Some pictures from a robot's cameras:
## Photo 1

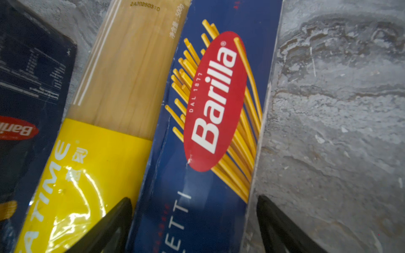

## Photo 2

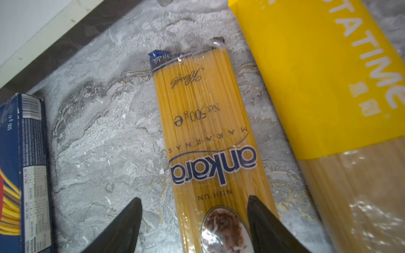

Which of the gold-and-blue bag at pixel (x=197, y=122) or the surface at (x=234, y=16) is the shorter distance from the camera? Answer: The gold-and-blue bag at pixel (x=197, y=122)
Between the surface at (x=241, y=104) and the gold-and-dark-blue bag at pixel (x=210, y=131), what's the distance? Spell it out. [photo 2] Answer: Four centimetres
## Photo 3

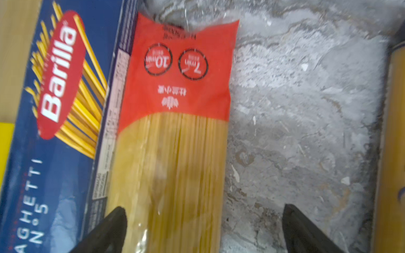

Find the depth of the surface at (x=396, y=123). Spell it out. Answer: Twelve centimetres
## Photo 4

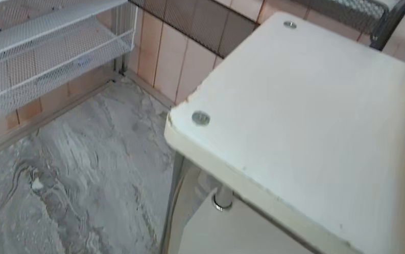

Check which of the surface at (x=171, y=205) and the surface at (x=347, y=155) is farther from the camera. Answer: The surface at (x=171, y=205)
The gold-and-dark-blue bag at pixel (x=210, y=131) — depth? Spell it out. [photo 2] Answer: Twelve centimetres
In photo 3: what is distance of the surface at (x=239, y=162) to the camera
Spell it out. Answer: Fourteen centimetres
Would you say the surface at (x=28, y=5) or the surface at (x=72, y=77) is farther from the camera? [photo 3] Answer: The surface at (x=28, y=5)
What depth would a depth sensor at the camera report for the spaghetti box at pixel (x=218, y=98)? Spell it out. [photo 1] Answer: Eight centimetres
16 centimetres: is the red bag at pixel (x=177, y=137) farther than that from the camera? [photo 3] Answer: No
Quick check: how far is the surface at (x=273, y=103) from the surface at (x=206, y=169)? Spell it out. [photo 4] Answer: Seven centimetres
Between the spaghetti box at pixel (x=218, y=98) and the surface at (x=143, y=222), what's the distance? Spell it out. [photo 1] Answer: Eight centimetres
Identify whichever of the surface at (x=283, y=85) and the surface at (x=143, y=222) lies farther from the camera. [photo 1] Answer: The surface at (x=283, y=85)
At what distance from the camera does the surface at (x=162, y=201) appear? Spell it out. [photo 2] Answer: Fifteen centimetres
